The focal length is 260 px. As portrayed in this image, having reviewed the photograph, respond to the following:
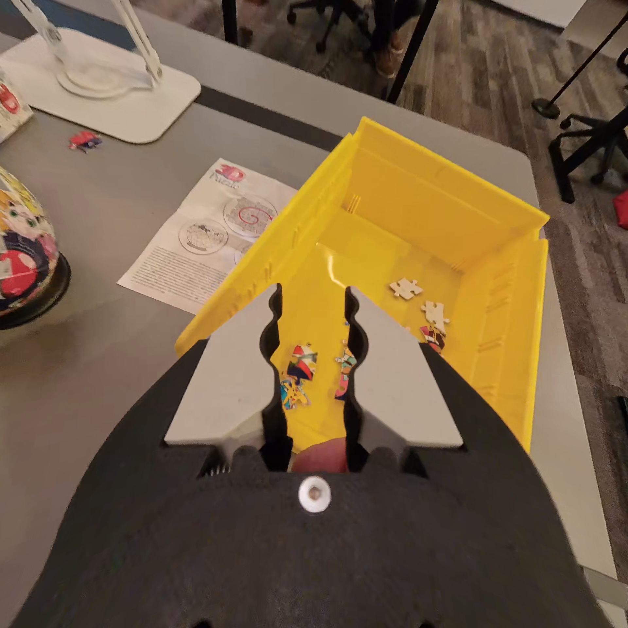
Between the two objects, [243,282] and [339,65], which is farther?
[339,65]

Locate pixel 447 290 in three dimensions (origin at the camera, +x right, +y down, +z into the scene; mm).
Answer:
(166, -29, 328)

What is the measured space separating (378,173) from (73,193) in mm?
336

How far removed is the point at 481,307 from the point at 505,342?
0.208 ft

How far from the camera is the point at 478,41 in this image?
2.533m

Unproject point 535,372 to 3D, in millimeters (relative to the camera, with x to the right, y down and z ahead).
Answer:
(154, 40, 183)

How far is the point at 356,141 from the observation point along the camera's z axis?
27.5 cm

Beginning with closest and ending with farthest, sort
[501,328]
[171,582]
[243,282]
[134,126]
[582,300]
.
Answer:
[171,582]
[243,282]
[501,328]
[134,126]
[582,300]

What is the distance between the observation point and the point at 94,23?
410mm

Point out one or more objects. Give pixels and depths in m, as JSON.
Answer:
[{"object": "yellow bin", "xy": [502, 288], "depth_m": 0.258}]

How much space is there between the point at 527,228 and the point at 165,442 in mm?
351

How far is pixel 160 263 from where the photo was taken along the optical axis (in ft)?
0.898

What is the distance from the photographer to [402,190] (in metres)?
0.299

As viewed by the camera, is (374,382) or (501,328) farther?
(501,328)

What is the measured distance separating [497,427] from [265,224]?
0.306m

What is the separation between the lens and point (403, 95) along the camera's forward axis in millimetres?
1865

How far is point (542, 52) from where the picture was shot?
2728 millimetres

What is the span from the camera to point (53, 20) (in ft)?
1.296
